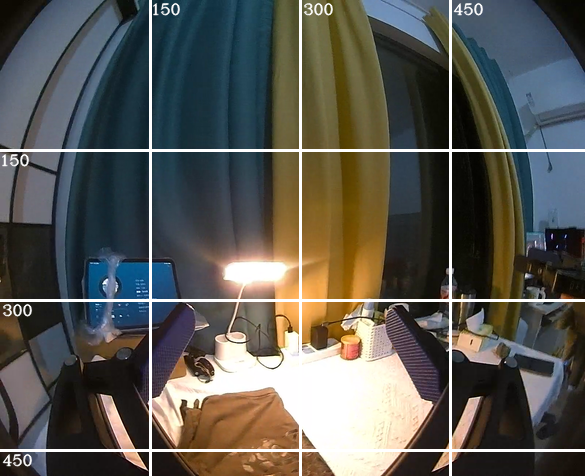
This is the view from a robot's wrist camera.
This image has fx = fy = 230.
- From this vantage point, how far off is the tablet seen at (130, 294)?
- 39.5 centimeters
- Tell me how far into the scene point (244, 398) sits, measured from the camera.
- 36.2 centimeters
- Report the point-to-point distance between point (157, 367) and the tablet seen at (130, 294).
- 45.3 centimeters
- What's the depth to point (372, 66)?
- 51.6 centimeters
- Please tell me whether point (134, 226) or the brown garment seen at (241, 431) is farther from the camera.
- Point (134, 226)
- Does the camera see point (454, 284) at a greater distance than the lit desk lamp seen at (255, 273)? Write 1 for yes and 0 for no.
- 1
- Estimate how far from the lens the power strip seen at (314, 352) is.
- 58.3 centimeters
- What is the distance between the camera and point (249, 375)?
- 49.3 centimeters
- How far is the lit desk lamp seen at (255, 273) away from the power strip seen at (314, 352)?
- 31.0 centimeters
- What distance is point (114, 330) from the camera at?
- 32.2 centimeters
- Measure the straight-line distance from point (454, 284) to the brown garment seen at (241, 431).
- 80.9 centimeters
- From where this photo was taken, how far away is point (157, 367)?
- 6.6 centimeters
